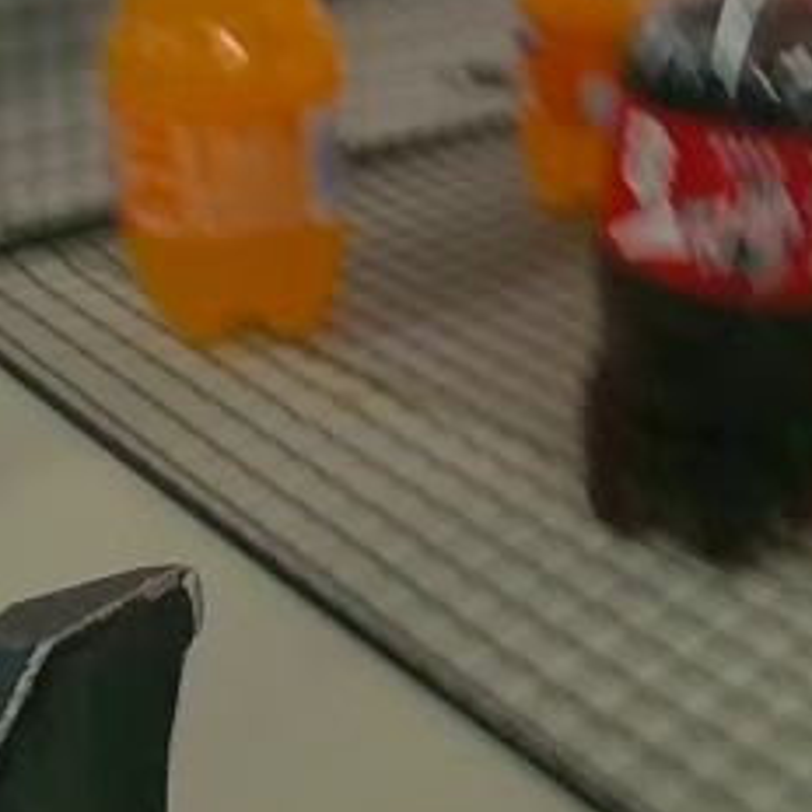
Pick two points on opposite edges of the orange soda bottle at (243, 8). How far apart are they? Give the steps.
True size ≈ 5.1 cm
Opposite edges: (116, 15), (319, 4)
Size in the image = sqrt((319 - 116)^2 + (15 - 4)^2) = 203 px
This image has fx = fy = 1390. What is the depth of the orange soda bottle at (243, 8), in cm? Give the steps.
Depth = focal length * true size / size in the image = 1390 * 5.1 / 203 = 34.9 cm
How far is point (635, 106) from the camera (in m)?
0.27
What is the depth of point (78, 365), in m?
0.36
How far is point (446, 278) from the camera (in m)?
0.42
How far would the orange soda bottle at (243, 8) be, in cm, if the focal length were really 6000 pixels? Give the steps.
Depth = focal length * true size / size in the image = 6000 * 5.1 / 203 = 150.7 cm
